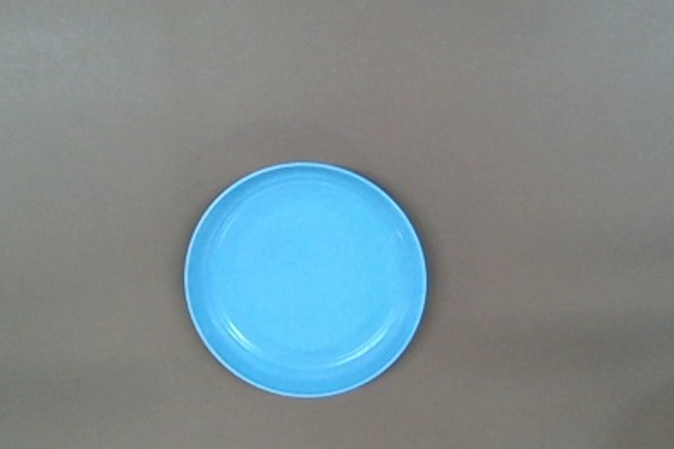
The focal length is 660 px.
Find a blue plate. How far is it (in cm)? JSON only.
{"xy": [306, 279], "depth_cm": 56.2}
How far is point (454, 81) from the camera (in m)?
0.534
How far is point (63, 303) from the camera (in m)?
0.574
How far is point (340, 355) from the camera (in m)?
0.573
